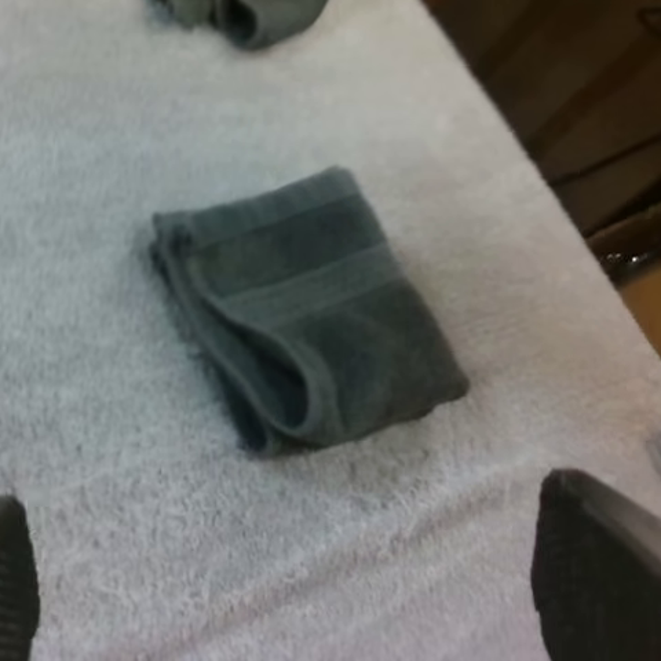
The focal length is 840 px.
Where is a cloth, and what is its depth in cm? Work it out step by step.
Pixel: (328, 351)
Opposite edges: (253, 199), (365, 434)
Size in pixels = √((365 − 253)² + (434 − 199)²) = 260 px
Physical size ≈ 14.3 cm
Depth = focal length × physical size / size in pixels = 840 × 14.3 / 260 = 46.2 cm
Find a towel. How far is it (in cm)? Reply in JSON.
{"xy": [251, 24], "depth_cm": 58.9}
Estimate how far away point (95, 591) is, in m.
0.335
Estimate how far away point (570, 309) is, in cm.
64.3
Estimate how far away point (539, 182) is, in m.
0.726
